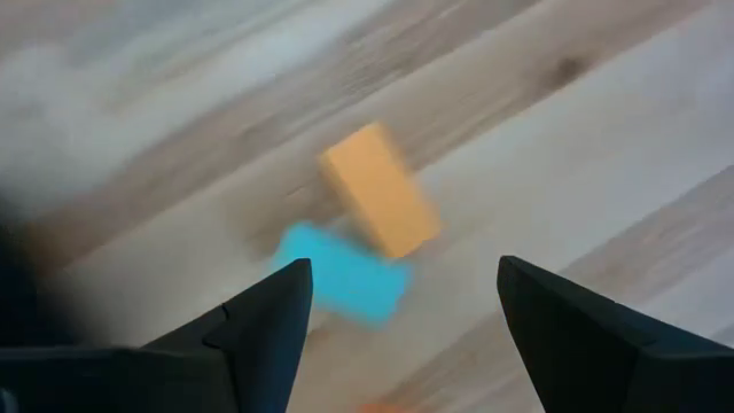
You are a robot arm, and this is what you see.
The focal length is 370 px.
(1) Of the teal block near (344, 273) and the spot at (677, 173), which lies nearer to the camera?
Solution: the teal block near (344, 273)
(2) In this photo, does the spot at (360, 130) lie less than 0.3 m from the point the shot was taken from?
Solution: yes
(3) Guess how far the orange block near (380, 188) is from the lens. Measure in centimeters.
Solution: ~17.6 cm
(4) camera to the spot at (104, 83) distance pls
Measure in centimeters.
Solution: ~16.8 cm
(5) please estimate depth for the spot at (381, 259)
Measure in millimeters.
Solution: ~189 mm
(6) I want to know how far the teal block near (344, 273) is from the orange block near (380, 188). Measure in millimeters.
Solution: ~45 mm
